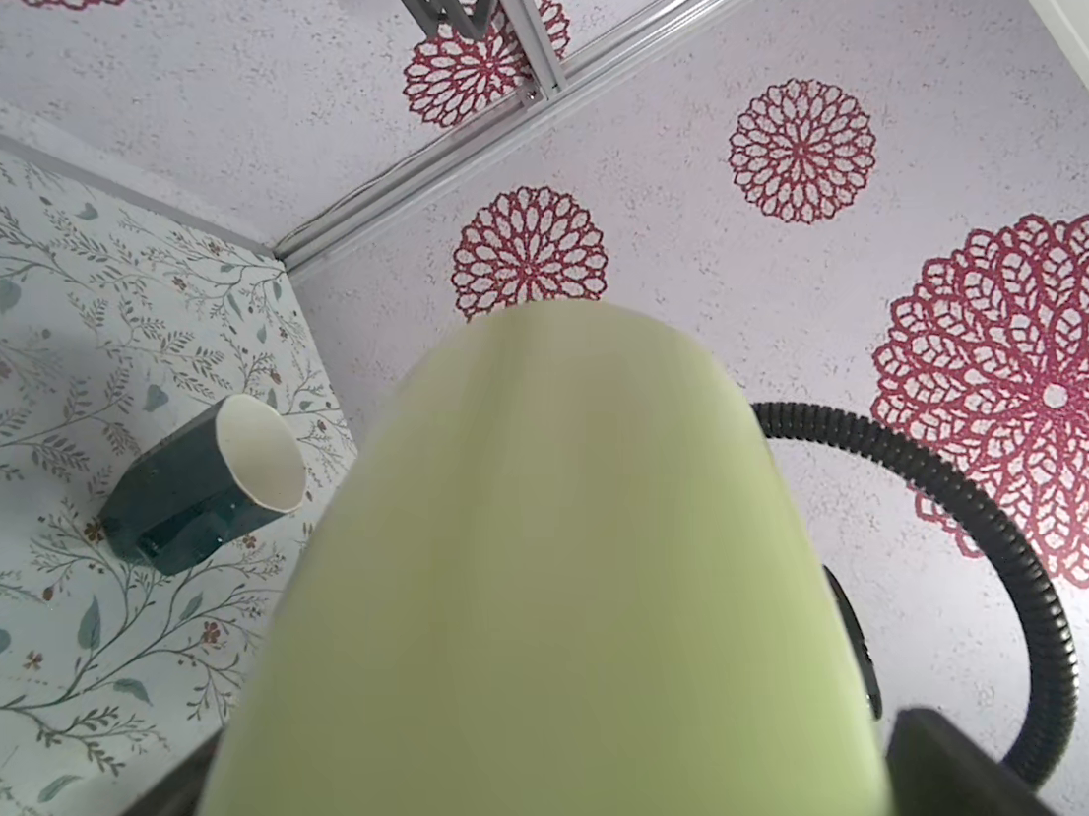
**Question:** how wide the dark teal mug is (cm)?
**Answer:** 7.6 cm

